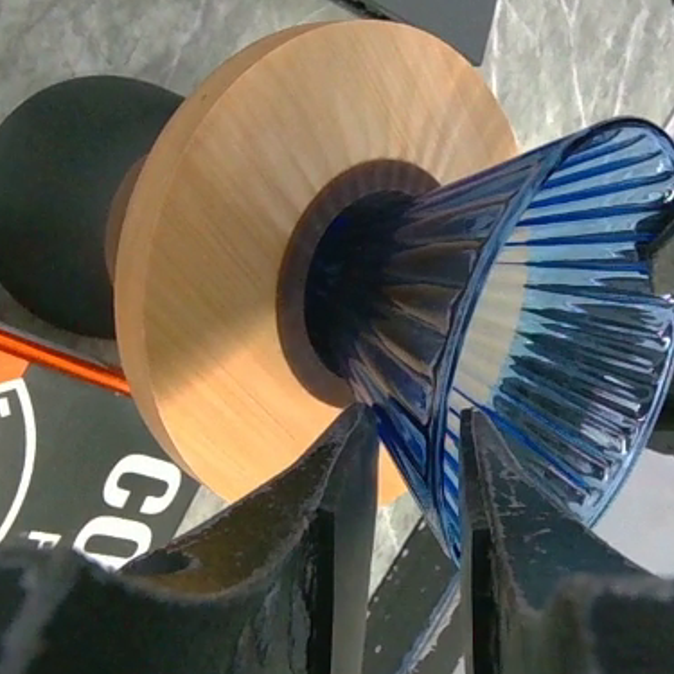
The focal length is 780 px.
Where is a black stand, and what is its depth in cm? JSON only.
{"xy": [76, 133], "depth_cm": 24.2}
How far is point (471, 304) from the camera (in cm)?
12.6
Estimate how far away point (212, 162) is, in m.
0.146
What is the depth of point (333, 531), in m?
0.088
